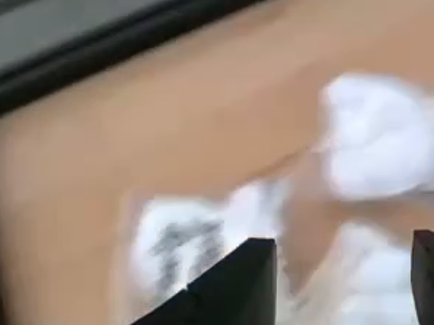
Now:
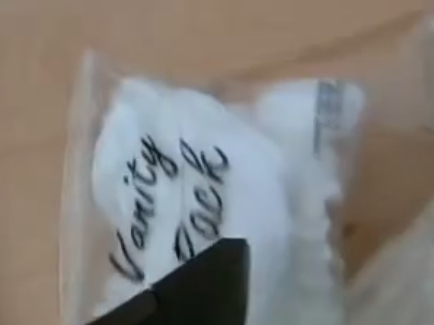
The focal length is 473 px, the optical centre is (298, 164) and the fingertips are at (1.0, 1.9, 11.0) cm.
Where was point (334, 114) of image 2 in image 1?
[270, 195]
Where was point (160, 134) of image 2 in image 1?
[177, 221]
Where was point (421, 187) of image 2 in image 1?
[326, 232]
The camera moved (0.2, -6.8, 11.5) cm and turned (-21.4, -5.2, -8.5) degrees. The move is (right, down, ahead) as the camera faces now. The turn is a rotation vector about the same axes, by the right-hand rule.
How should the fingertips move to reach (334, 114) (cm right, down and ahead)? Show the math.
Same point in image 1: (270, 195)
Lens distortion: small
With the camera's turn undone = (270, 195) rotated by (21.4, 5.2, 8.5) degrees = (322, 13)
Shift in y = 13 − 114 = -101 px
Pixels from centre = 13 − 164 = -151 px
Depth = (focal length × move down − pixels from centre × move ahead) / shift = (473 × (-6.8) − (-151) × 11.5) / (-101) = (-3216.4 − (-1736.5)) / (-101) = -1479.9 / (-101) = 14.7 cm
Right of the camera = (x − centre x) × depth / focal length = (334 − 298) × 14.7 / 473 = 1.1 cm
Down from the camera = (y − centre y) × depth / focal length = (114 − 164) × 14.7 / 473 = -1.6 cm
From the fingertips = (right, down, depth) − fingertips = (1.1, -1.6, 14.7) − (1.0, 1.9, 11.0) = (0.1, -3.5, 3.7) cm
Would the fingertips close on that exact spot? no
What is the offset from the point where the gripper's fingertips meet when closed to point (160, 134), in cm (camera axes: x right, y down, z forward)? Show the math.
Same point in image 1: (177, 221)
Lens distortion: small
With the camera's turn undone = (177, 221) rotated by (21.4, 5.2, 8.5) degrees = (225, 27)
Shift in y = 27 − 134 = -107 px
Pixels from centre = 27 − 164 = -137 px
Depth = (focal length × move down − pixels from centre × move ahead) / shift = (473 × (-6.8) − (-137) × 11.5) / (-107) = (-3216.4 − (-1575.5)) / (-107) = -1640.9 / (-107) = 15.3 cm
Right of the camera = (x − centre x) × depth / focal length = (160 − 298) × 15.3 / 473 = -4.5 cm
Down from the camera = (y − centre y) × depth / focal length = (134 − 164) × 15.3 / 473 = -1.0 cm
From the fingertips = (right, down, depth) − fingertips = (-4.5, -1.0, 15.3) − (1.0, 1.9, 11.0) = (-5.5, -2.9, 4.3) cm
Would the fingertips close on that exact spot? no
